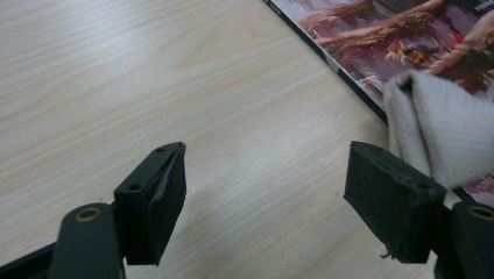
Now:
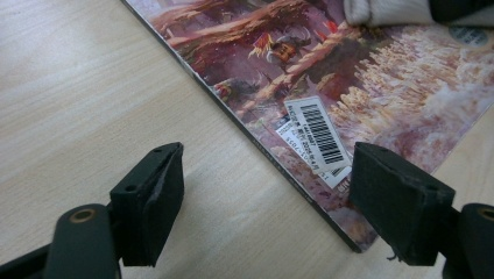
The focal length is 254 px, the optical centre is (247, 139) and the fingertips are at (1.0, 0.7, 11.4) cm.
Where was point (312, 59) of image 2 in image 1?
[442, 66]
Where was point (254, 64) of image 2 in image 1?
[392, 65]
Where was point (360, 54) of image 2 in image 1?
[487, 64]
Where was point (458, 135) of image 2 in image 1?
out of view
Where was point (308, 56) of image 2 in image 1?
[437, 63]
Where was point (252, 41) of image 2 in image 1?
[386, 45]
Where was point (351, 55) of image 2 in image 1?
[478, 64]
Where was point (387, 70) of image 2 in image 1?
out of view
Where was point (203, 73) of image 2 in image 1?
[349, 69]
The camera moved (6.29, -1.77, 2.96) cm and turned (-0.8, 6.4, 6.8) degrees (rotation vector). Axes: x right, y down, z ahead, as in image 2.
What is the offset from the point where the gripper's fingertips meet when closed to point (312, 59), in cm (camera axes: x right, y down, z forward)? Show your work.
Same point in image 1: (442, 66)
Lens distortion: small
Without the rotation = (442, 66) rotated by (0.8, -6.4, -6.8) degrees = (392, 48)
Parallax in x = 392 − 312 = 80 px
Pixels from centre = 392 − 247 = 145 px
Depth = (focal length × move right − pixels from centre × move ahead) ÷ parallax = (254 × 6.29 − 145 × 2.96) ÷ 80 = (1597.66 − 429.2) ÷ 80 = 1168.46 ÷ 80 = 14.6 cm
Right of the camera = (x − centre x) × depth ÷ focal length = (312 − 247) × 14.6 ÷ 254 = 3.7 cm
Down from the camera = (y − centre y) × depth ÷ focal length = (59 − 139) × 14.6 ÷ 254 = -4.6 cm
Offset = (right, down, depth) − fingertips = (3.7, -4.6, 14.6) − (1.0, 0.7, 11.4) = (2.7, -5.3, 3.2) cm
If I closed now, would that point be between the fingertips? no
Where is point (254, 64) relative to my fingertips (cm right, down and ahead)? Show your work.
Same point in image 1: (392, 65)
Lens distortion: small
Without the rotation = (392, 65) rotated by (0.8, -6.4, -6.8) degrees = (348, 51)
Parallax in x = 348 − 254 = 94 px
Pixels from centre = 348 − 247 = 101 px
Depth = (focal length × move right − pixels from centre × move ahead) ÷ parallax = (254 × 6.29 − 101 × 2.96) ÷ 94 = (1597.66 − 298.96) ÷ 94 = 1298.7 ÷ 94 = 13.8 cm
Right of the camera = (x − centre x) × depth ÷ focal length = (254 − 247) × 13.8 ÷ 254 = 0.4 cm
Down from the camera = (y − centre y) × depth ÷ focal length = (64 − 139) × 13.8 ÷ 254 = -4.1 cm
Offset = (right, down, depth) − fingertips = (0.4, -4.1, 13.8) − (1.0, 0.7, 11.4) = (-0.6, -4.8, 2.4) cm
If I closed now, would that point be between the fingertips? no
